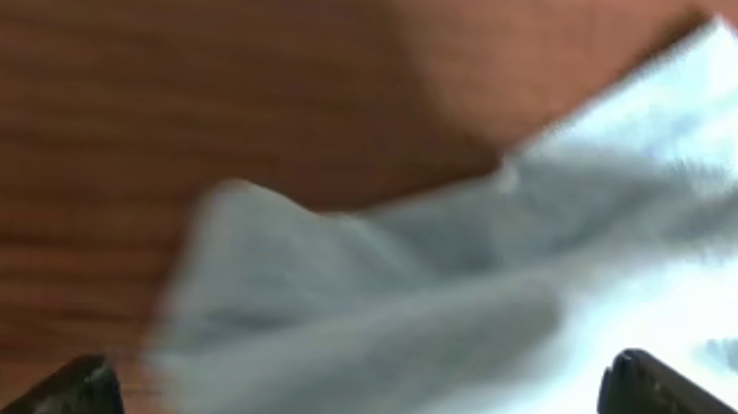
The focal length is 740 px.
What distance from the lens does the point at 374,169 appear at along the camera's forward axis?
0.14 m

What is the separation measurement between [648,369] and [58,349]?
8.3 centimetres

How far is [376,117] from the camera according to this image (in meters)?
0.14

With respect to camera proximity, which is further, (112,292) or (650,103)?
(650,103)

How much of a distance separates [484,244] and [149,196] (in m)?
0.07

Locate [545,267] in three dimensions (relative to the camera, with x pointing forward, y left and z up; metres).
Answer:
(0.154, -0.036, -0.012)

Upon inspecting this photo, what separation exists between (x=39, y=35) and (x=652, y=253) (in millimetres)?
132

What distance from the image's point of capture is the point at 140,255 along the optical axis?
119mm

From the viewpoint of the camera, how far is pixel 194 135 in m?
0.12

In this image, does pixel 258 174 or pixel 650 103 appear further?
pixel 650 103

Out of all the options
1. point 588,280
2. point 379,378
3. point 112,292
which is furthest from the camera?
point 588,280

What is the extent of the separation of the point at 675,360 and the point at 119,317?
120mm

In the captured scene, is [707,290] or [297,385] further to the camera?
[707,290]

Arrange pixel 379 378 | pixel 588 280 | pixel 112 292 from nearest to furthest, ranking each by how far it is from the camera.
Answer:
pixel 112 292 → pixel 379 378 → pixel 588 280

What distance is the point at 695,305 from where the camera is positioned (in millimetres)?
172

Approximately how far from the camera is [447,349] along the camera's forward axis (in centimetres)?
14.4

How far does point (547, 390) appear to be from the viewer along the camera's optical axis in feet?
0.50

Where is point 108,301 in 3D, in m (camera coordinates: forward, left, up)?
(0.117, 0.041, -0.014)

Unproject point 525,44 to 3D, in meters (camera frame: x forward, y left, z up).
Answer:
(0.151, -0.032, 0.034)

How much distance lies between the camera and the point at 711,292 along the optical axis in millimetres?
174

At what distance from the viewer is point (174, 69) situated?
0.12 meters

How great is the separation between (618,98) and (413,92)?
0.170 feet

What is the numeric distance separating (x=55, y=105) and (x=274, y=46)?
0.122ft
